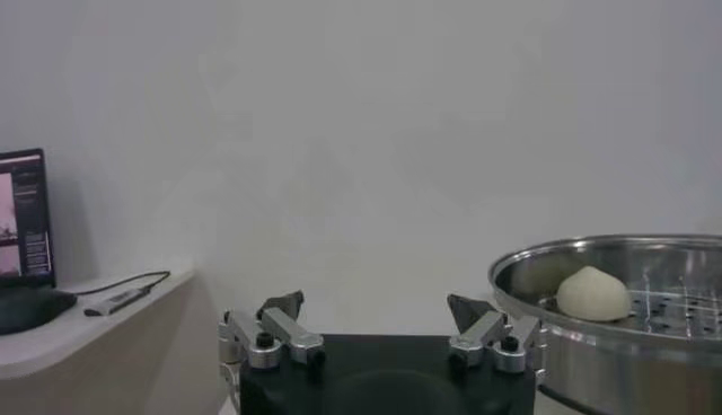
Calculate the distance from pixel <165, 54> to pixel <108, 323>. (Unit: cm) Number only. 46.6
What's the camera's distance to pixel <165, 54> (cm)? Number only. 66.3
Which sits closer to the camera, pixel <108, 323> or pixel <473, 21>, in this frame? pixel <108, 323>
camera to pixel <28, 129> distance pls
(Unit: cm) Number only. 68.8
